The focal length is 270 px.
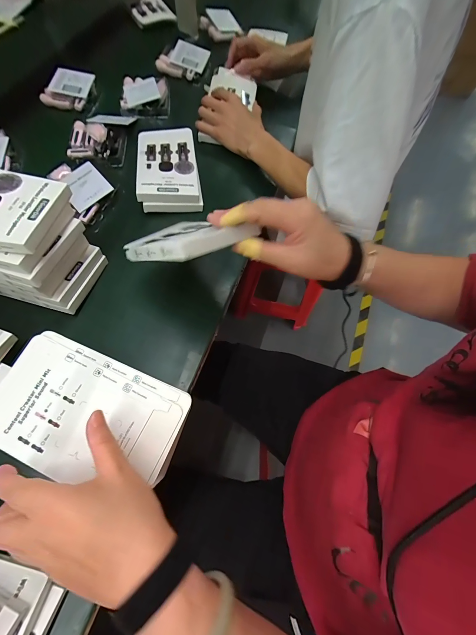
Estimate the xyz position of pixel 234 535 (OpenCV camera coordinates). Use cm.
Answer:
(-0.5, 32.6, 40.0)

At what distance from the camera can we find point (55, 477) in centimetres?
26.9

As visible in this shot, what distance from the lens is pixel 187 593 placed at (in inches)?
7.42

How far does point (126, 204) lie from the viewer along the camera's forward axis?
17.90 inches

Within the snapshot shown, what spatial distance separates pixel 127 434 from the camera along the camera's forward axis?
285mm

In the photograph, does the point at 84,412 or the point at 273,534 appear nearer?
the point at 84,412

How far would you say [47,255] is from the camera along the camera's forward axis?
31.9 cm

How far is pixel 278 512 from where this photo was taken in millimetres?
430

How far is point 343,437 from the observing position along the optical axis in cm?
34.8

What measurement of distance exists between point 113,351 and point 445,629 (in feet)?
1.340

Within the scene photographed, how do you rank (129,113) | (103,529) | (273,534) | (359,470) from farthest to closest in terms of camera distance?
(129,113) > (273,534) > (359,470) > (103,529)

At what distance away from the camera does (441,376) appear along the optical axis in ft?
0.822

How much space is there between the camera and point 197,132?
532 millimetres

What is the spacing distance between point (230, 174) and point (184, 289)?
0.916ft

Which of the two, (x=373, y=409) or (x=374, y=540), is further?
(x=373, y=409)

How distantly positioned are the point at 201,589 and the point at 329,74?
52.2cm

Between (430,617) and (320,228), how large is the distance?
0.299 m

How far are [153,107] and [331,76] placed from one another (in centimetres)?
39.2

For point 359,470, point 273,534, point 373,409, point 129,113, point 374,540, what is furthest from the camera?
point 129,113

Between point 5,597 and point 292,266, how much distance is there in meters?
0.412

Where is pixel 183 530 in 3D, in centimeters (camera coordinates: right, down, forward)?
(-7.9, 31.2, 39.1)

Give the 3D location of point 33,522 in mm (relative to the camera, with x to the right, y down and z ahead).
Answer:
(-154, 155, 202)

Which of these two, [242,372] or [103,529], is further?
[242,372]
